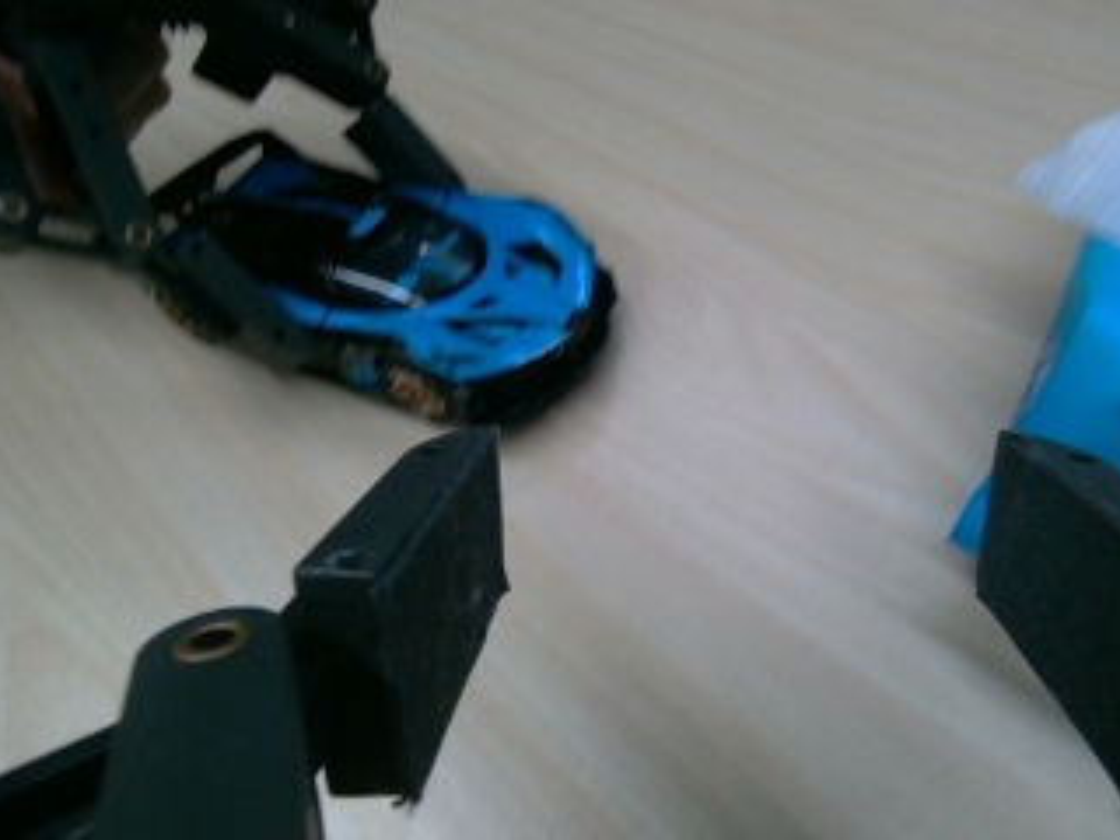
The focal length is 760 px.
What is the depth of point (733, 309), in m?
0.23
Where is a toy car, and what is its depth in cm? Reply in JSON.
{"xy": [442, 285], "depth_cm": 20.1}
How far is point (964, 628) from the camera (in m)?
0.16
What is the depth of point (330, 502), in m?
0.19
